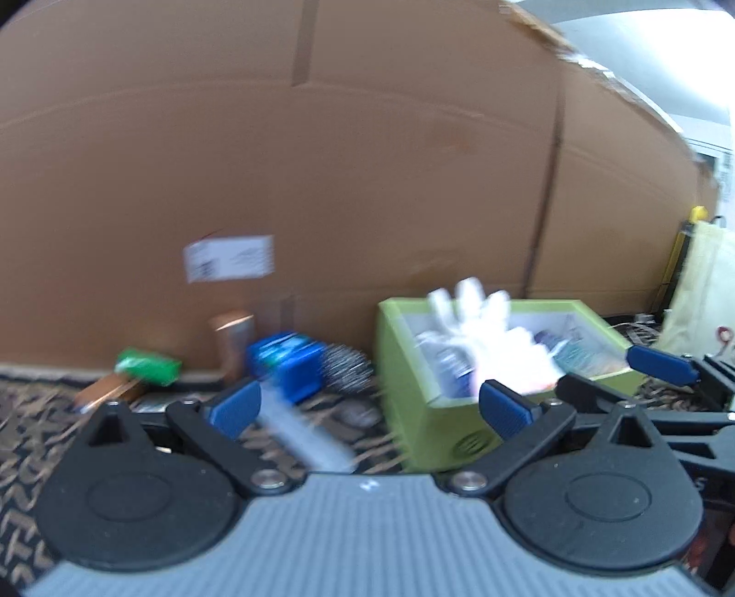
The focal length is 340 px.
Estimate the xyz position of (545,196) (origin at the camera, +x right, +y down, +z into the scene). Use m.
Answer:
(0.240, -0.141, 0.412)

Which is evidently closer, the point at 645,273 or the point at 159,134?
the point at 159,134

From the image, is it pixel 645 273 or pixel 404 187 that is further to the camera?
pixel 645 273

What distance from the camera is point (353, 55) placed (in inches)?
10.50

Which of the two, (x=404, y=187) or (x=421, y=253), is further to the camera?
(x=421, y=253)

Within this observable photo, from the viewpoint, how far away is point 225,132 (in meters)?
0.265

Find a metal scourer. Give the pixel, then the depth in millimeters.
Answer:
[347,368], 351 millimeters

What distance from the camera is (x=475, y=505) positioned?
0.049m

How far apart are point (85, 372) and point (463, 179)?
20.03 inches

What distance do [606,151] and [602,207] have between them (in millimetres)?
93

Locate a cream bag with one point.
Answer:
(698,294)

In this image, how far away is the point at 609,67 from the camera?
362 mm

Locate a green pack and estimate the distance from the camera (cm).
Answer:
(147, 368), 27.9 cm

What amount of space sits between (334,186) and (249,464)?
0.971ft

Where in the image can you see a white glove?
[487, 331]

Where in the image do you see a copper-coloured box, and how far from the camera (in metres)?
[232,340], 0.325 metres

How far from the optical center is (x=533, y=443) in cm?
6.6

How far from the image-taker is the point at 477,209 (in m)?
0.387

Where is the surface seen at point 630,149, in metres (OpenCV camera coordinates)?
(0.447, -0.256, 0.420)

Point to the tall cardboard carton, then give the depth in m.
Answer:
(322, 184), 0.317 m

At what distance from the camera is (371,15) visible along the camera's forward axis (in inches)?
9.86

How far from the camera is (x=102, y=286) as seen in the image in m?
0.278

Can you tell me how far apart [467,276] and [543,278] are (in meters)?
0.143
